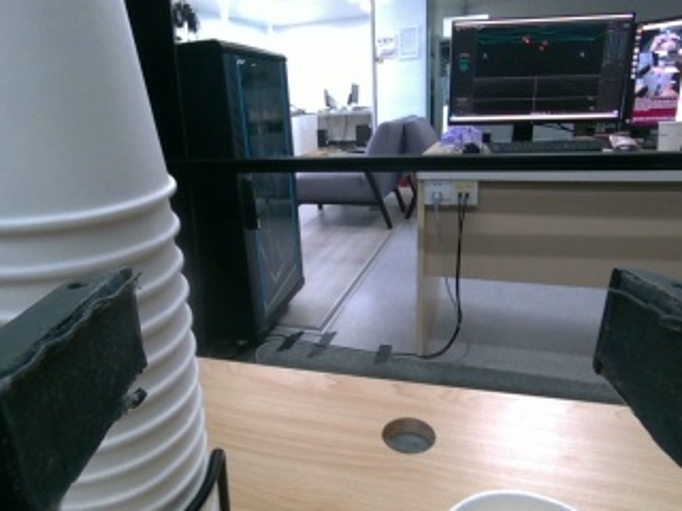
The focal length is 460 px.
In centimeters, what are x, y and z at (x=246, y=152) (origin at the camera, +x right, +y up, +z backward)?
(-34.8, 37.8, -168.6)

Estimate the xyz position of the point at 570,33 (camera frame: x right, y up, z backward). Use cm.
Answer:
(80.1, 78.1, -163.1)

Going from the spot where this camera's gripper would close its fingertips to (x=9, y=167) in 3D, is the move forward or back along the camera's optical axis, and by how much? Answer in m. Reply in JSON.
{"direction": "forward", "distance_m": 0.028}

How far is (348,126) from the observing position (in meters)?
4.963

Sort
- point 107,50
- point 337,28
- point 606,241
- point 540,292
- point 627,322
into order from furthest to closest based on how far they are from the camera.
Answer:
point 337,28 > point 540,292 > point 606,241 > point 107,50 > point 627,322

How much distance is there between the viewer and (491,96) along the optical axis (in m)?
1.716

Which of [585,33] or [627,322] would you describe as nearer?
[627,322]

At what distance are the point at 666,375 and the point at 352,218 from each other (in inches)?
147.51

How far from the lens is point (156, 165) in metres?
0.177

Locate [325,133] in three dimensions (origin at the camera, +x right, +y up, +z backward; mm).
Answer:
(-175, 1319, -4981)

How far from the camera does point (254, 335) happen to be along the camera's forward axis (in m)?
1.789

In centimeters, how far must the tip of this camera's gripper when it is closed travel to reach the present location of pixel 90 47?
11.9

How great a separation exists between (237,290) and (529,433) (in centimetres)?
140.0

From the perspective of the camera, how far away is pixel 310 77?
4.877 meters

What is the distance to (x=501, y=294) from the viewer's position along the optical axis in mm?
2282

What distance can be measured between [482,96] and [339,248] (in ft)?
5.148

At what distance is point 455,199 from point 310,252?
1592mm

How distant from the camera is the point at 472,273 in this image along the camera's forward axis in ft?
5.332

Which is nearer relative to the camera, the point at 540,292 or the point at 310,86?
the point at 540,292

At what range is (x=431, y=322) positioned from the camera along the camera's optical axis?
1.861 meters

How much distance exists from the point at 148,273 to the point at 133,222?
0.84 inches

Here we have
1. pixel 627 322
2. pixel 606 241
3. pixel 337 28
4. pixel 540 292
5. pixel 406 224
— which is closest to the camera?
pixel 627 322

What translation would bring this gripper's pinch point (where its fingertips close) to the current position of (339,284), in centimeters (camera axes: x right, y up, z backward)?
(-1.3, -14.8, -239.4)

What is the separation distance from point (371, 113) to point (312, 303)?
3152mm

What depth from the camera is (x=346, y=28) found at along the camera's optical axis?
4.651m

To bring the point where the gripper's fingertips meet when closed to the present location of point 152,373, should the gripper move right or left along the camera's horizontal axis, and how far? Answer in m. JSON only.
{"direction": "left", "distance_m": 0.082}

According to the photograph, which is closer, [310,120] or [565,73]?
[565,73]
